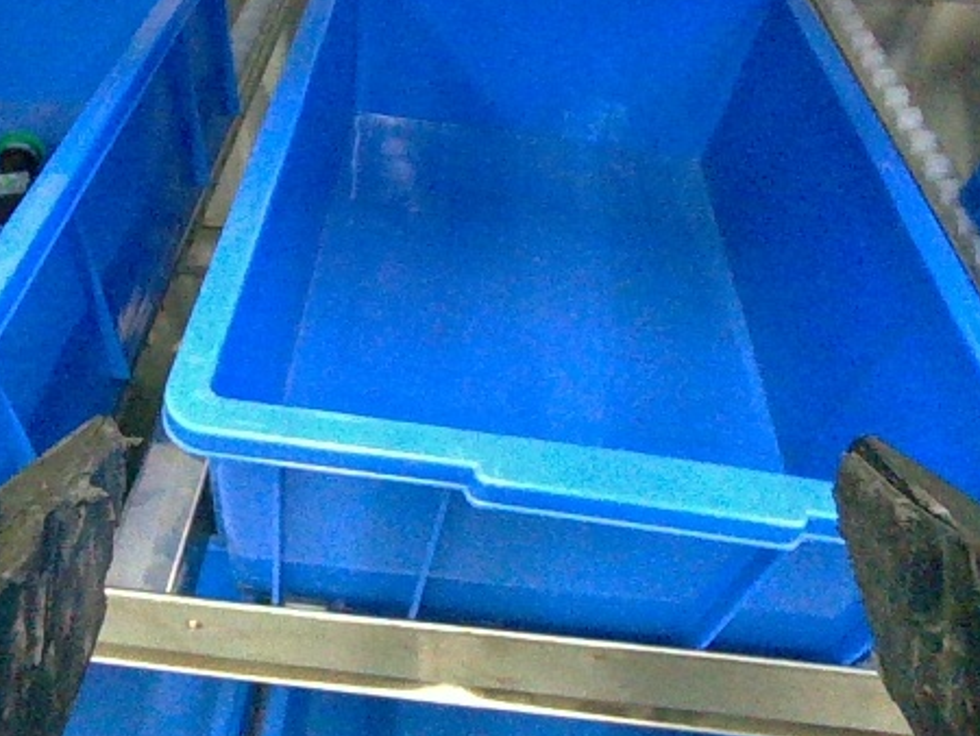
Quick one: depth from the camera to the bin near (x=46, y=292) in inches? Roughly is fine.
16 inches

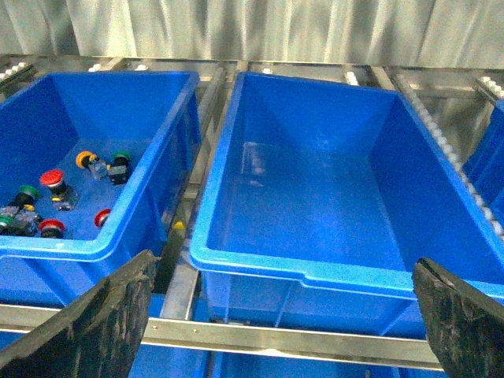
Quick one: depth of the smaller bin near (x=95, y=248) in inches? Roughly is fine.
12 inches

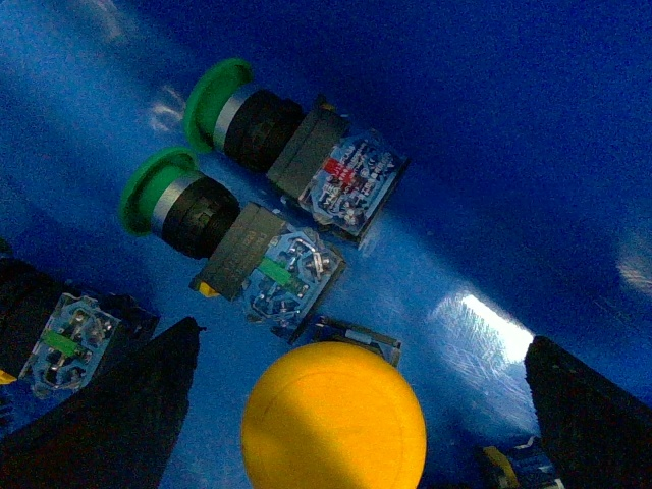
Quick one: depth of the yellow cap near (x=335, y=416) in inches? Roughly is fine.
3 inches

